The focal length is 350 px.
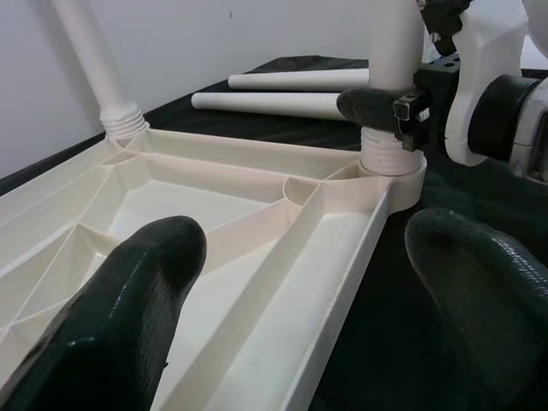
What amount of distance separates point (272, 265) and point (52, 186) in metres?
0.269

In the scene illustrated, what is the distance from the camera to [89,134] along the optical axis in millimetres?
536

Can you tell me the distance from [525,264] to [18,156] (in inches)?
22.80

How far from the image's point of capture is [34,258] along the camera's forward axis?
0.890 ft

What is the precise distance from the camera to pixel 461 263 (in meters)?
0.079

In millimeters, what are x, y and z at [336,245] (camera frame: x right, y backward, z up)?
(45, -263, -31)

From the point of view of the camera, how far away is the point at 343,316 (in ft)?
0.681

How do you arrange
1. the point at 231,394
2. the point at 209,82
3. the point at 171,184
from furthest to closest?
the point at 209,82 > the point at 171,184 > the point at 231,394

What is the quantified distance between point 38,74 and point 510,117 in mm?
548

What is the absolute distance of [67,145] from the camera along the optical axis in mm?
518

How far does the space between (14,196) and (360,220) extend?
12.83 inches

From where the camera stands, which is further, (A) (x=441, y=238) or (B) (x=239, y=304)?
(B) (x=239, y=304)

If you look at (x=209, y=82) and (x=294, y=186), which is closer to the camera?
(x=294, y=186)

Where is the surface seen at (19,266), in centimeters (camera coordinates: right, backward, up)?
(-19.3, -26.1, -4.7)

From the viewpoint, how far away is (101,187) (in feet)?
1.206

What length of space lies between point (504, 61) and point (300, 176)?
161mm

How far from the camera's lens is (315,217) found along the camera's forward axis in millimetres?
283

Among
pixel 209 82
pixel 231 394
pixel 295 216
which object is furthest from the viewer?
pixel 209 82

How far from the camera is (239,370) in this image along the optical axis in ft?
0.651

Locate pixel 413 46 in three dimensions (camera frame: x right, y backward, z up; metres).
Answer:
(0.088, -0.222, 0.101)

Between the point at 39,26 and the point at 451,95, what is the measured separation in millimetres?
519

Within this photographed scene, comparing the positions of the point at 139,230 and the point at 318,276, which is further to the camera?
the point at 318,276

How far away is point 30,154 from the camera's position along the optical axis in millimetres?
486
